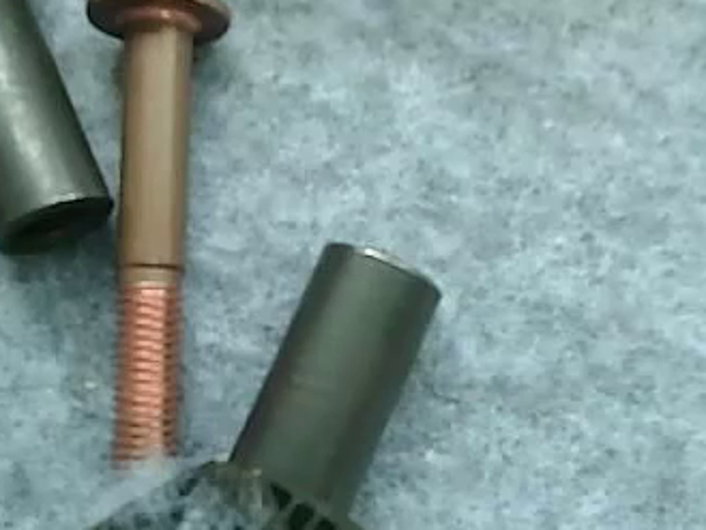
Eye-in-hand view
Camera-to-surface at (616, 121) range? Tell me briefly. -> Somewhere near 15.0 cm.
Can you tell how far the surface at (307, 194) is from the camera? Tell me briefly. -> About 14.4 cm from the camera.
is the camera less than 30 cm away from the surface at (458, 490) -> yep
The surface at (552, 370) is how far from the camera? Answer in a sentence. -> The surface at (552, 370) sits about 14.2 cm away.
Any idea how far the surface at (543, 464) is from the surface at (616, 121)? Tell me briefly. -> About 5.3 cm.
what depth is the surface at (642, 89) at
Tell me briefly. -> Looks like 15.1 cm.
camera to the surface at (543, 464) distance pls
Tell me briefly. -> 13.9 cm.
